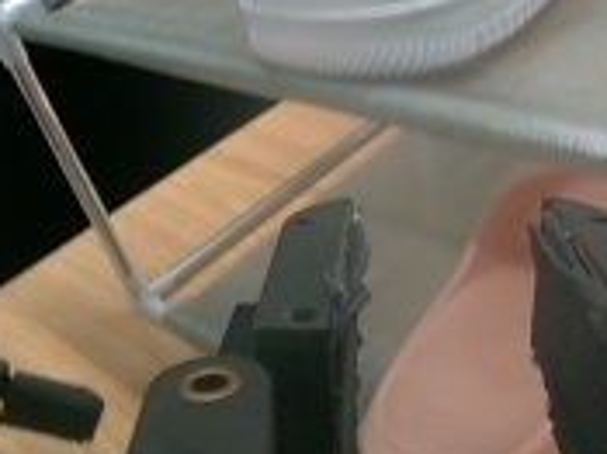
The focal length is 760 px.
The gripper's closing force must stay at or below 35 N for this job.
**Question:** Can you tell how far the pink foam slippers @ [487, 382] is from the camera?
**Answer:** about 30.3 centimeters

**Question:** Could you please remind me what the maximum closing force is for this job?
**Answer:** The maximum closing force is 35 N.

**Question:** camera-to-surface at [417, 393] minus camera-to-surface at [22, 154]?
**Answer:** about -97.9 centimeters

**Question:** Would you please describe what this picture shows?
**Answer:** Two dark gripper fingers reach toward a pink slipper beneath a grey rack shelf holding a white item with a ridged edge, with a wood-grain surface below.

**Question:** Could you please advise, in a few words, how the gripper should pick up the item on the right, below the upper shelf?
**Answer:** Gently, by its raised rim.

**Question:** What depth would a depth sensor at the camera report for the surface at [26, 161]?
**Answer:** about 129.2 centimeters

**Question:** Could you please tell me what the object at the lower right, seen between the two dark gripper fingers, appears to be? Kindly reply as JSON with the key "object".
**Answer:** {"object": "pink slipper"}

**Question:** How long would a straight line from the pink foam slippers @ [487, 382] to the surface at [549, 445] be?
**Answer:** about 3.7 centimeters

